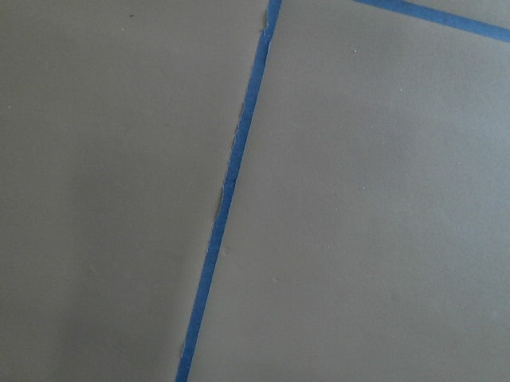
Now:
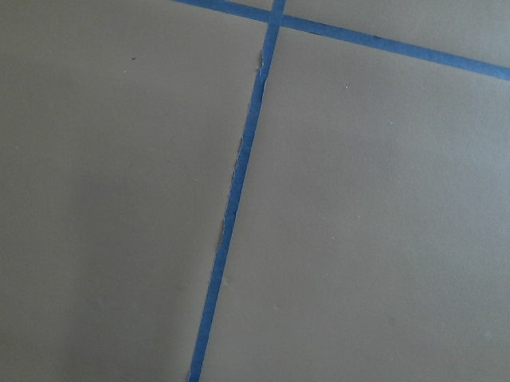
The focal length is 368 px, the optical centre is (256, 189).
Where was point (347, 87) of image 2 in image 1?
[356, 50]
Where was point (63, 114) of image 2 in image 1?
[57, 73]
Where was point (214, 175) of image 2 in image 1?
[214, 141]
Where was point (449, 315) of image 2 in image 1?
[454, 293]
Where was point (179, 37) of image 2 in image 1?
out of view
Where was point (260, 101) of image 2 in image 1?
[263, 63]
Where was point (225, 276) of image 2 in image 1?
[223, 246]
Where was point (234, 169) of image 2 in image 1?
[235, 135]
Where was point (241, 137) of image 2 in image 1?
[243, 101]
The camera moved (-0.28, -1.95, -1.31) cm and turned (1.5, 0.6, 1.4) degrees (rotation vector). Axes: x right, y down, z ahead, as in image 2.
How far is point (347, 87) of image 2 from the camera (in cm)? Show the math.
In image 1: (356, 50)
Lens distortion: small
Without the rotation = (356, 50) rotated by (-1.5, -0.6, -1.4) degrees = (348, 59)
Disparity in y = 59 − 87 = -28 px
Pixels from centre = 59 − 189 = -130 px
Depth = (focal length × move down − pixels from centre × move ahead) ÷ disparity = (368 × (-1.95) − (-130) × (-1.31)) ÷ (-28) = (-717.6 − 170.3) ÷ (-28) = -887.9 ÷ (-28) = 31.7 cm
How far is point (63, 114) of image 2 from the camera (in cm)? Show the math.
In image 1: (57, 73)
Lens distortion: small
Without the rotation = (57, 73) rotated by (-1.5, -0.6, -1.4) degrees = (51, 88)
Disparity in y = 88 − 114 = -26 px
Pixels from centre = 88 − 189 = -101 px
Depth = (focal length × move down − pixels from centre × move ahead) ÷ disparity = (368 × (-1.95) − (-101) × (-1.31)) ÷ (-26) = (-717.6 − 132.31) ÷ (-26) = -849.91 ÷ (-26) = 32.7 cm
